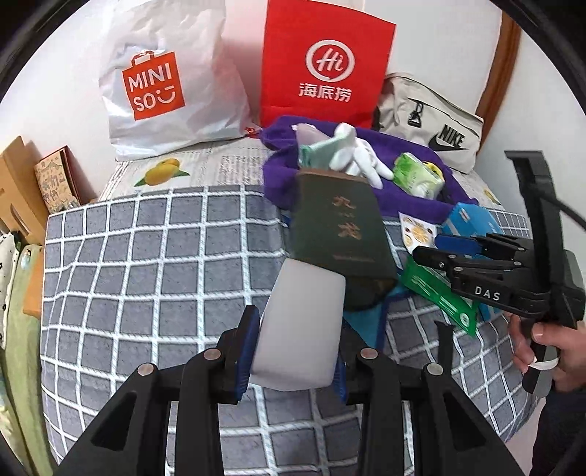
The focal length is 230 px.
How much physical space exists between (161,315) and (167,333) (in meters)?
0.018

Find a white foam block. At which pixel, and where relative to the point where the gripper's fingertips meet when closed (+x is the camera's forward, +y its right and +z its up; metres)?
(302, 326), offset (-0.036, 0.006, 0.003)

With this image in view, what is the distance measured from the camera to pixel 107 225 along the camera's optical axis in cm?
20.3

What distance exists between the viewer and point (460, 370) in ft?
0.529

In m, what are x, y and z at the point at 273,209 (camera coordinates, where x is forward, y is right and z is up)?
(0.246, -0.017, 0.050)

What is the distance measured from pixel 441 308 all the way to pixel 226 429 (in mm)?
238

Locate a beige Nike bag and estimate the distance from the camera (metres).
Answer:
(432, 125), 0.354 metres

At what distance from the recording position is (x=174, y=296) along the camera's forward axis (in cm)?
18.3

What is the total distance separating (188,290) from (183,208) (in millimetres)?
95

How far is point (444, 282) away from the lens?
223mm

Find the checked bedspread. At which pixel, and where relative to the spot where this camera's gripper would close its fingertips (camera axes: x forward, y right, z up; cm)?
(147, 264), offset (6.5, -14.4, 2.5)

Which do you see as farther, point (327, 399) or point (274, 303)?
point (327, 399)

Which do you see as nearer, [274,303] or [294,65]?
[274,303]

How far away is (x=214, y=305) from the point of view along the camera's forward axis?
0.184 m

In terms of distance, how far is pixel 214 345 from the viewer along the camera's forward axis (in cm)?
16.4

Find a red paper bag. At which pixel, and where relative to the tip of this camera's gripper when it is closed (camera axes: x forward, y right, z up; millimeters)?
(322, 70), offset (157, 58, 352)

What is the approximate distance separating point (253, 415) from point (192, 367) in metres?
0.103

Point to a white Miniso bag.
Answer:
(161, 84)

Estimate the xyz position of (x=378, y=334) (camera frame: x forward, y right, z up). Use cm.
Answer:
(18.3, 8.0, -7.2)

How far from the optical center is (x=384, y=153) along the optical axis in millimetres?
371

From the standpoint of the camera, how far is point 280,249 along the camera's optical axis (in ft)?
0.729
